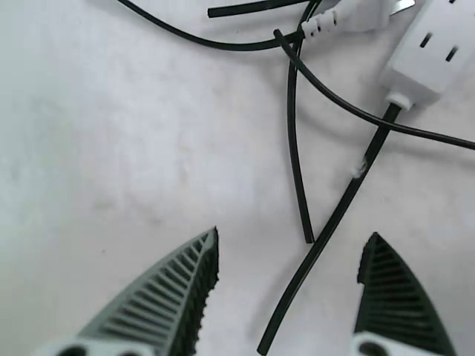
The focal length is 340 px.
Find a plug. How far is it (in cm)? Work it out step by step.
Position in the image: (436, 48)
Edges: (405, 34), (463, 70)
Span in pixels = sqrt((463 - 405)^2 + (70 - 34)^2) = 68 px
Actual span: about 2.5 cm
Depth = focal length * actual span / span in pixels = 340 * 2.5 / 68 = 12.5 cm
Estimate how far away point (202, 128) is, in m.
0.154
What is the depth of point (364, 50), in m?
0.145
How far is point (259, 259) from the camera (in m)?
0.152
